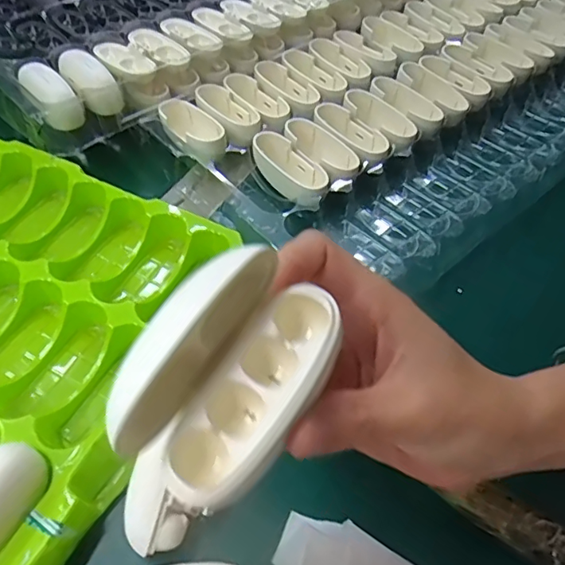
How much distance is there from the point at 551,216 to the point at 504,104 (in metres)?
0.116

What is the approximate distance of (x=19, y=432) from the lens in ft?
0.790

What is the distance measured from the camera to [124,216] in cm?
33.9

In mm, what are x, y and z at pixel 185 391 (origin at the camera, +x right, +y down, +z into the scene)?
(-27, 31, 146)

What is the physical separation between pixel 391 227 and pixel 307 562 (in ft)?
0.722

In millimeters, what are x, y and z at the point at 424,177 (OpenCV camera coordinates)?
(108, -79, 392)

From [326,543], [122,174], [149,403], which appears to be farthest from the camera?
[122,174]

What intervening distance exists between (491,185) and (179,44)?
0.268 meters

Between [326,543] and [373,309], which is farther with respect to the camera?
[326,543]

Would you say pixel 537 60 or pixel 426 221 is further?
pixel 537 60

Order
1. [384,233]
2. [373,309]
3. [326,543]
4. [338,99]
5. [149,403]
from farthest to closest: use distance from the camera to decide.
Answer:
[338,99], [384,233], [326,543], [373,309], [149,403]

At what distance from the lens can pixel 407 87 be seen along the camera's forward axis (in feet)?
1.392

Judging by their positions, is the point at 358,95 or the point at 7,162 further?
the point at 358,95

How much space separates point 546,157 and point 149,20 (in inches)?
13.48

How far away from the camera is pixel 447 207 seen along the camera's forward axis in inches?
14.58

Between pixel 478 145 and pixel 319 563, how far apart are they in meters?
0.343

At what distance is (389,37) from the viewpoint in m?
0.476

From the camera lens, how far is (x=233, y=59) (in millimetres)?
440

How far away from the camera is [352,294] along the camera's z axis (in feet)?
0.606

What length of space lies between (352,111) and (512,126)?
148 mm

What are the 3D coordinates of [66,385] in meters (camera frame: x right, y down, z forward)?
(-0.117, 0.056, 0.280)

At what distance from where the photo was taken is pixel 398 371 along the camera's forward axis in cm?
17.7

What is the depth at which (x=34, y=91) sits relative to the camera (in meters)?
0.359
